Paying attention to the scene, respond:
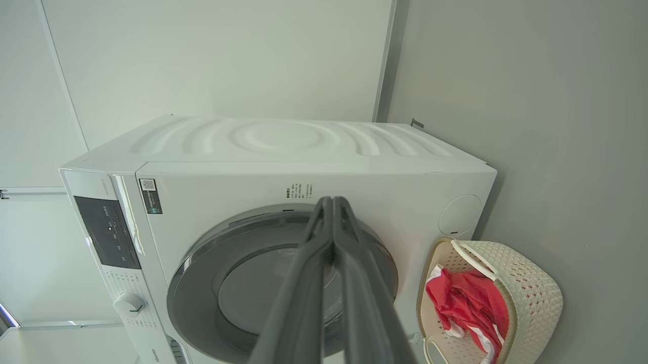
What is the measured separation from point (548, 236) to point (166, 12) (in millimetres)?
1212

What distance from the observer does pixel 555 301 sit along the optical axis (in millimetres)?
390

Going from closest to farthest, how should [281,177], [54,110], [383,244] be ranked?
[281,177] < [383,244] < [54,110]

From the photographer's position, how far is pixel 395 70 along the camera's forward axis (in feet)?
3.128

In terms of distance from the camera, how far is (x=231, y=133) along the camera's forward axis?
2.007 feet

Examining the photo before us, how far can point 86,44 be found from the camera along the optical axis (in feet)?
2.594

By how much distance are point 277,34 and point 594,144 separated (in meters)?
0.906

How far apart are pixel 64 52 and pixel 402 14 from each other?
3.869 feet

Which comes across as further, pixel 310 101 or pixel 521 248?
pixel 310 101

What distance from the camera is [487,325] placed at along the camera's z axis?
1.511ft

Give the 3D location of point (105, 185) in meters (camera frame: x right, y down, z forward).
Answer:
(-0.365, -0.027, 0.403)

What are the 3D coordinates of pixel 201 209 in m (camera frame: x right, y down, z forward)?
(-0.222, 0.013, 0.446)

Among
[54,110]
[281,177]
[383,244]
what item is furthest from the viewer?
[54,110]

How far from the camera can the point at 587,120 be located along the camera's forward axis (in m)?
0.386

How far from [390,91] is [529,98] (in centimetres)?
57.9

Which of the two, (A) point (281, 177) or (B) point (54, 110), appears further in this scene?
(B) point (54, 110)

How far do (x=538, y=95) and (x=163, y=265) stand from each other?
0.820 meters

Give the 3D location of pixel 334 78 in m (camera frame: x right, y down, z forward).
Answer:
(0.043, -0.471, 0.934)

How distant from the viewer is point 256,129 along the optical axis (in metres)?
0.673

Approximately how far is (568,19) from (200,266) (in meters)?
0.795

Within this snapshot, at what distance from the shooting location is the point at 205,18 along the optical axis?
2.633ft

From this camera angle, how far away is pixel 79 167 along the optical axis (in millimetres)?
396
